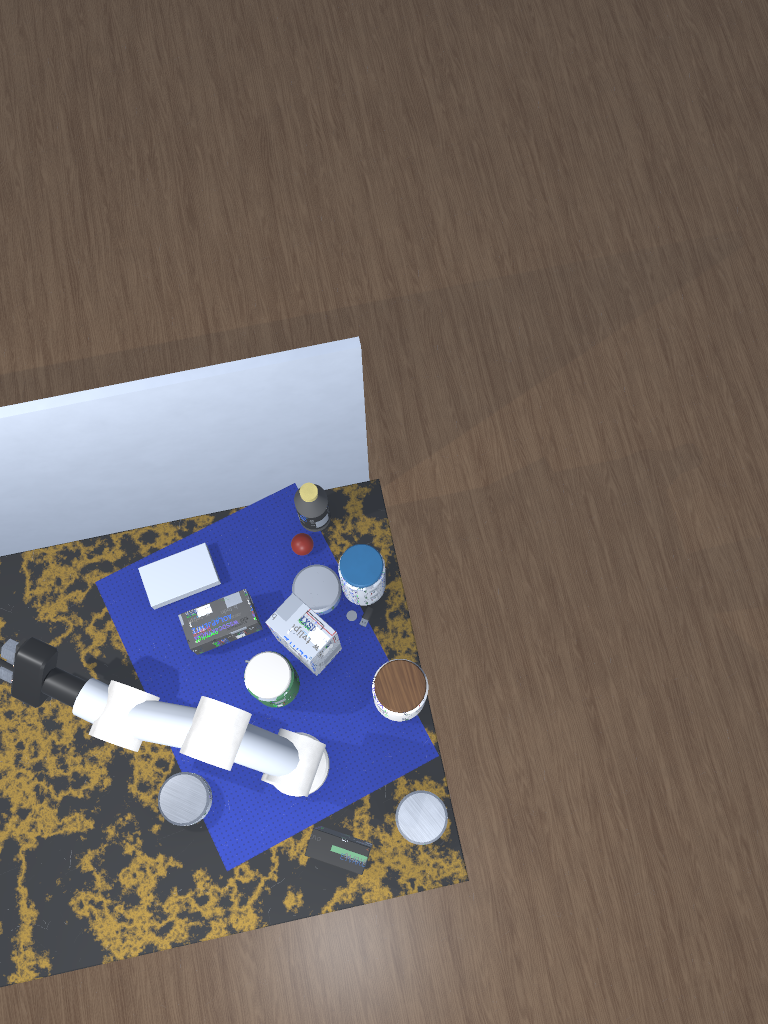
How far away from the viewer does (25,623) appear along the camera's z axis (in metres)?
1.78

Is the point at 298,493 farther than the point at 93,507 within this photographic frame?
No

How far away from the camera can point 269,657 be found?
1627 mm

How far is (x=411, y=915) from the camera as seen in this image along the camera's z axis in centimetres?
232.4

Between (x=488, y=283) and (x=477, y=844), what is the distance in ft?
4.76

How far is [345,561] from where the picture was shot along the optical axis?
1.65 meters

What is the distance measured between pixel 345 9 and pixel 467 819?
7.612ft

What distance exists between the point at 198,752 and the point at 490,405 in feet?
4.88

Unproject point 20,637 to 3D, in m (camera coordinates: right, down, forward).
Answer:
(-0.633, 0.219, 1.775)

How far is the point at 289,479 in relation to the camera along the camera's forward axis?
2342 millimetres

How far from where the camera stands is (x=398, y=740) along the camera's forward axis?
5.651ft

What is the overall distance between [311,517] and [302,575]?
107mm

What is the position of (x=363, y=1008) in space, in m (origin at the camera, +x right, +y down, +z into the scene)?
(-0.046, 1.107, 2.271)

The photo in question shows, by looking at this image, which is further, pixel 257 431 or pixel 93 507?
pixel 93 507

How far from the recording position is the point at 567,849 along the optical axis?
2362mm

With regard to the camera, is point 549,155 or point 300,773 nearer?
point 300,773

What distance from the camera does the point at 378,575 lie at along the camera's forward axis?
5.395 feet
